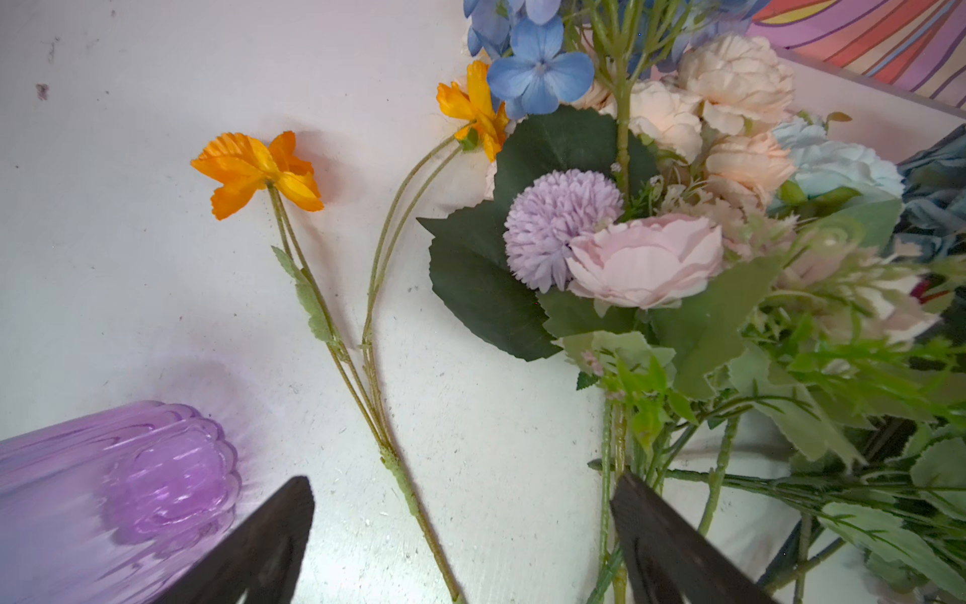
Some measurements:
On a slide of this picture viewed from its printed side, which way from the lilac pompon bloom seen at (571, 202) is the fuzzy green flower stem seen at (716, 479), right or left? Right
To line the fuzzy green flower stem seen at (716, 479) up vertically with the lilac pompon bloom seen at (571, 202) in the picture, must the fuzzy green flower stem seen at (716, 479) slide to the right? No
